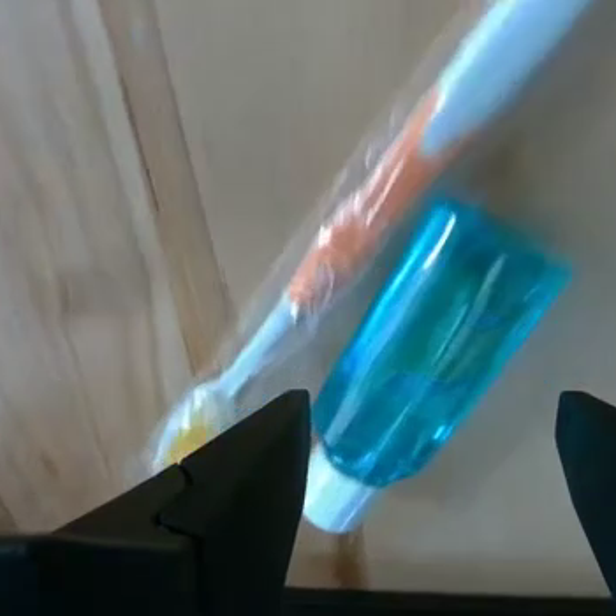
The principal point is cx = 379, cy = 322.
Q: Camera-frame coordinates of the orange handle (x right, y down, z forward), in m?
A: [-0.001, -0.023, 0.139]
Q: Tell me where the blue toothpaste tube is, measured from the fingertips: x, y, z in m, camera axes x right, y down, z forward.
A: [0.002, -0.010, 0.033]
